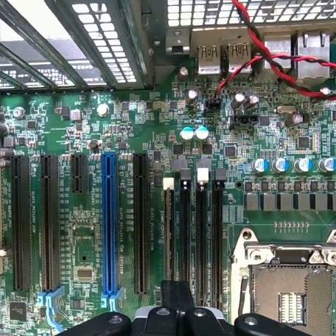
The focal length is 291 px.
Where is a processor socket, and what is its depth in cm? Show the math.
Pixel: (293, 294)
Edges: (251, 300), (331, 304)
Size in the image = sqrt((331 - 251)^2 + (304 - 300)^2) = 80 px
Actual size ≈ 5.0 cm
Depth = focal length * actual size / size in the image = 291 * 5.0 / 80 = 18.2 cm
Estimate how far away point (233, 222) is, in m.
0.19
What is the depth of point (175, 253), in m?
0.19
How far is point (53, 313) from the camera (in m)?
0.19
